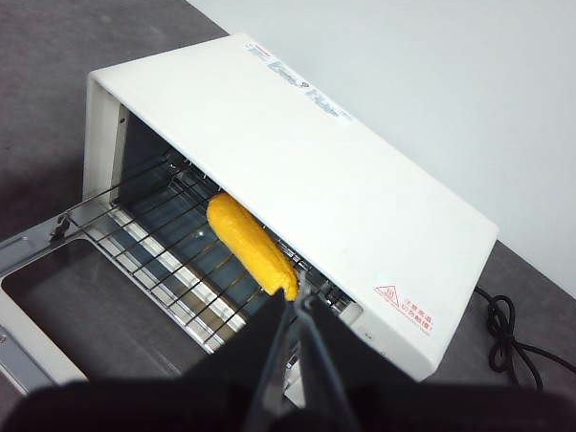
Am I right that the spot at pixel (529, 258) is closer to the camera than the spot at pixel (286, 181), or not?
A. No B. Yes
A.

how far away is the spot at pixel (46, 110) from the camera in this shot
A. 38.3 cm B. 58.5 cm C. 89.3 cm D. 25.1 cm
B.

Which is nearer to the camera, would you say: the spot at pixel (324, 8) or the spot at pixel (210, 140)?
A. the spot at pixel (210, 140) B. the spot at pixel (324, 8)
A.

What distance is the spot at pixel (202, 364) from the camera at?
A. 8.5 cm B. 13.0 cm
A.

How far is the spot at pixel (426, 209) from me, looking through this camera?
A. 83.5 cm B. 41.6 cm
B.

